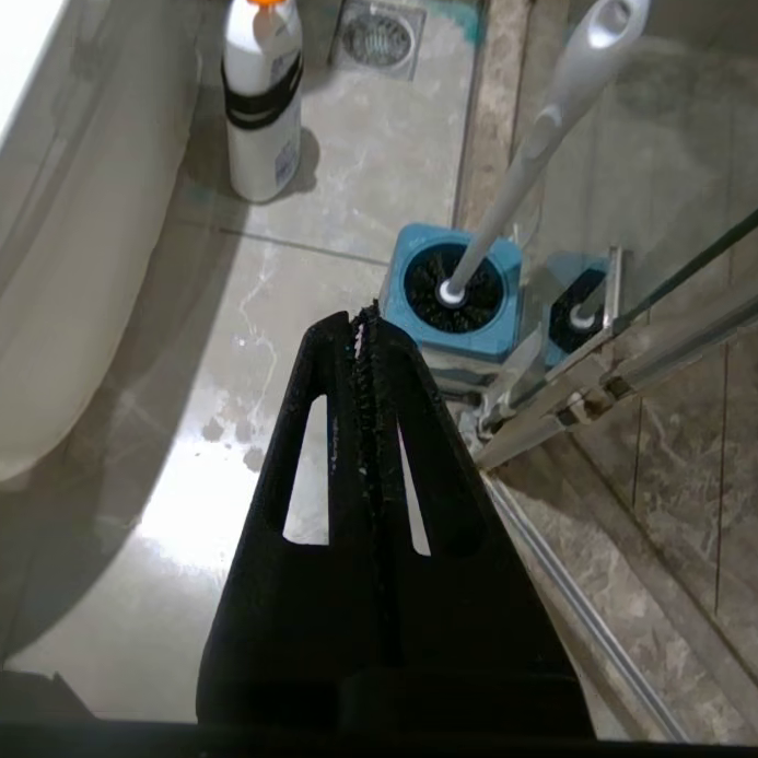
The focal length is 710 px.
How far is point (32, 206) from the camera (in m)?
0.367
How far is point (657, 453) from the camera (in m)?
0.658
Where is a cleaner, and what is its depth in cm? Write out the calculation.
Position in the image: (259, 96)
Opposite edges: (223, 90), (300, 90)
Size in the image = 300 - 223 = 77 px
Real size: about 6.9 cm
Depth = focal length * real size / size in the image = 710 * 6.9 / 77 = 63.6 cm
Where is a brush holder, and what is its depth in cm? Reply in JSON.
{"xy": [457, 306], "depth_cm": 55.3}
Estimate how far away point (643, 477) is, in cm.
65.1
